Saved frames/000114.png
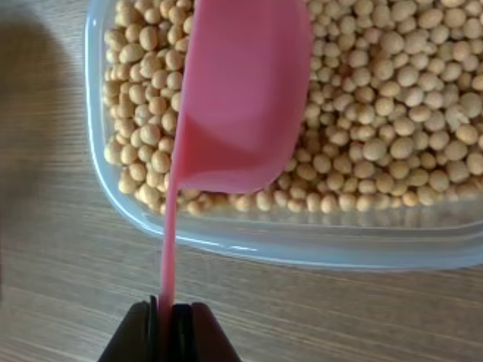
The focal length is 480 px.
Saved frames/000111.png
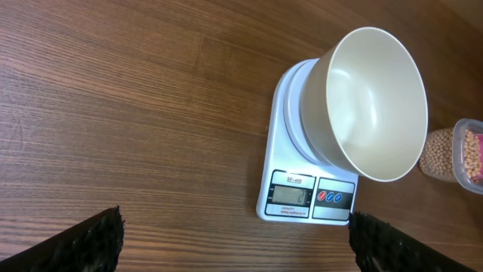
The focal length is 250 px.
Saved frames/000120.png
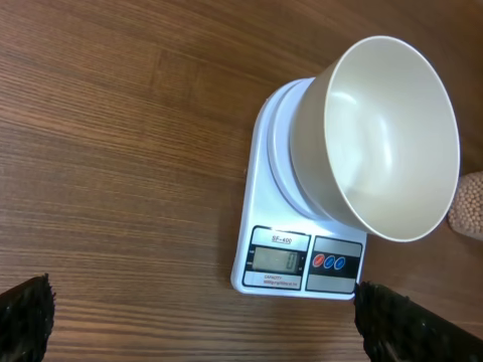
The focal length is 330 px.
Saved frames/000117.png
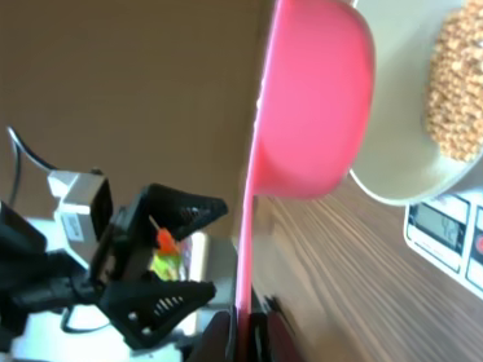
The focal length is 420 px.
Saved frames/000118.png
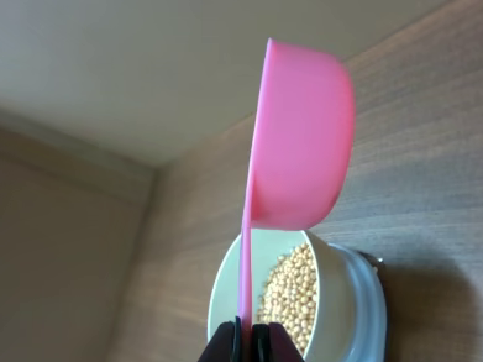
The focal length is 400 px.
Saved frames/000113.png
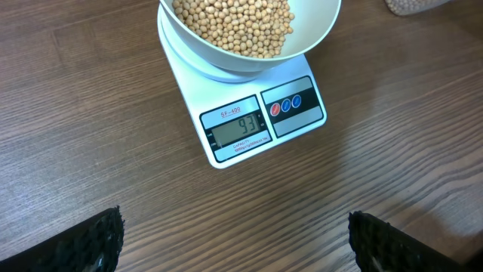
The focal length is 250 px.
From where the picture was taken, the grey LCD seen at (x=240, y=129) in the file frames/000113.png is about 0.26 m away.
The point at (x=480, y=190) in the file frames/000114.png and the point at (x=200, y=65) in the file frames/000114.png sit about 0.10 m from each other.
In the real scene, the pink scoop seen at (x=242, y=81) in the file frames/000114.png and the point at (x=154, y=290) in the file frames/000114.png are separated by 0.17 m, point to point.
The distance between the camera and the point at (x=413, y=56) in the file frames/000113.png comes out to 0.36 m.
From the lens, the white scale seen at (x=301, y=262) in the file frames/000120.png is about 0.32 m away.
